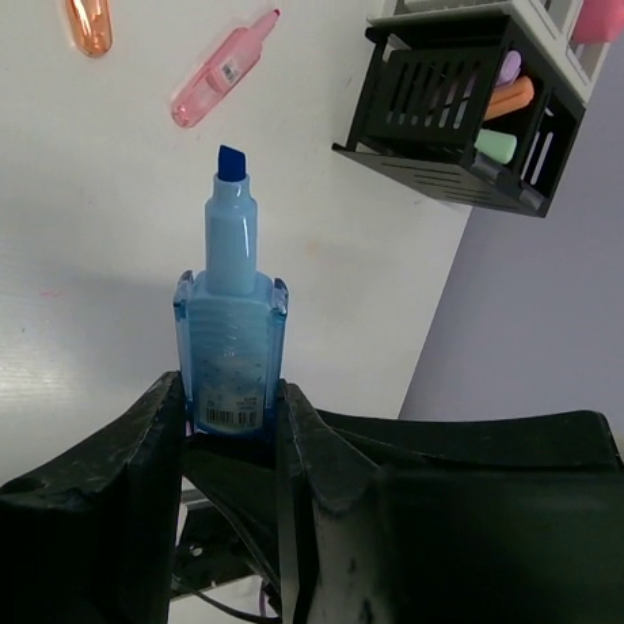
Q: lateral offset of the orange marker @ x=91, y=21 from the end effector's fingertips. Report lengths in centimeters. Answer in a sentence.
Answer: Measured left/right from the fingertips, the orange marker @ x=91, y=21 sits 9.0 cm left.
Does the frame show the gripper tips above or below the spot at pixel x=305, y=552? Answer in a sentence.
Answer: The gripper tips appear above the spot at pixel x=305, y=552 in the frame.
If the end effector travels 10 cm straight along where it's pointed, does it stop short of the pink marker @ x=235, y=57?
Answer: Yes.
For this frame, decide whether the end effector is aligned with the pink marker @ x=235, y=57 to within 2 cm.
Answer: No.
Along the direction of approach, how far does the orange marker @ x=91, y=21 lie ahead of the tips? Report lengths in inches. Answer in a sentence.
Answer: Counting only the direction the gripper points, the orange marker @ x=91, y=21 is ahead of the jaw tips by 10.0 in.
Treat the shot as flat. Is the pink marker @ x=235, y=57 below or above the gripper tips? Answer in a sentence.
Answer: In the shot, the pink marker @ x=235, y=57 is above the gripper tips.
